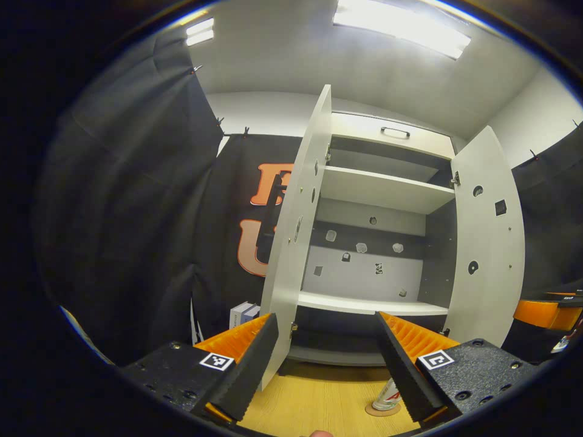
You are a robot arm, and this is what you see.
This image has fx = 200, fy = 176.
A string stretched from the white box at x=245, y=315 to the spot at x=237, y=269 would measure 0.510 metres.
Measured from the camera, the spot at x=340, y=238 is 0.770 metres away.
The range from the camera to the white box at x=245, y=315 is 0.478 metres.
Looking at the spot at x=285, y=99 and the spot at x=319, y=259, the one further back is the spot at x=285, y=99.
